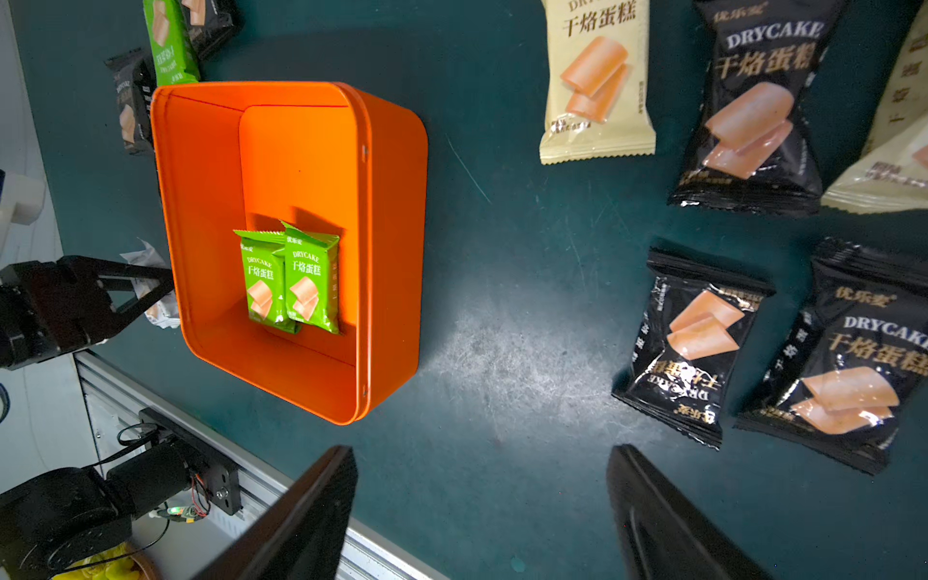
The hand-frame displacement from the fingertips to the orange storage box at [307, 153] is 132 millimetres left, 60 millimetres up and 205 millimetres forward.
Getting the TCP in line with the black cookie packet at [703, 303] takes 105 millimetres right and 12 millimetres up.
The gripper's remaining advance to be level with the white packet at [166, 315] is 213 millimetres.
Taken left-right from the claw, the white packet at [166, 315] is located 310 millimetres left.
In the pointing direction, the distance still to close between the jaws and the black cookie packet at [703, 303] is 72 millimetres.
